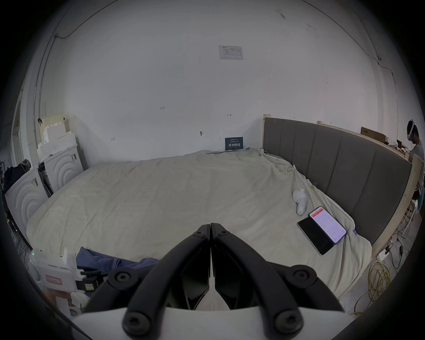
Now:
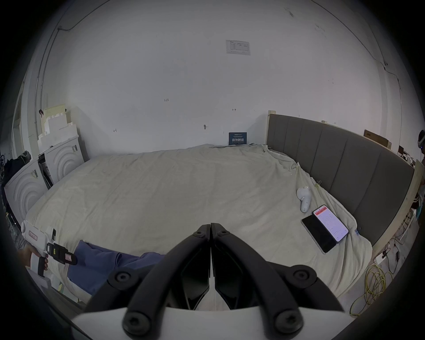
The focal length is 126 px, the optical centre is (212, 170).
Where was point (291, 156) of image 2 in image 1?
[287, 158]
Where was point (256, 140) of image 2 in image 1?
[253, 144]
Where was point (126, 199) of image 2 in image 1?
[125, 206]
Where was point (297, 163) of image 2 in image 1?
[293, 166]
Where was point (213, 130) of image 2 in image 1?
[209, 136]
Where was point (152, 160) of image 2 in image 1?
[150, 168]
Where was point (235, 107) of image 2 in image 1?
[231, 113]
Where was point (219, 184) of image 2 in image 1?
[215, 190]
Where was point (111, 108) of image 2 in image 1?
[108, 116]
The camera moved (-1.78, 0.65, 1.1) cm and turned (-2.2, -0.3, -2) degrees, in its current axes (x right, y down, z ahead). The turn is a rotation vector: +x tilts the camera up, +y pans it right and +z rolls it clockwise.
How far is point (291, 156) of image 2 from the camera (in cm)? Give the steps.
In image 1: (287, 158)
Lens distortion: too large to triangulate
Estimated depth ≈ 70.6 cm
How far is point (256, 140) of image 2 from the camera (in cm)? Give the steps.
In image 1: (253, 144)
Lens distortion: small
Without the rotation = (253, 144) rotated by (2.2, 0.3, 2) degrees = (255, 140)
Shift in x = 255 − 256 = -1 px, too small to triangulate
Estimated depth ≈ 119.5 cm
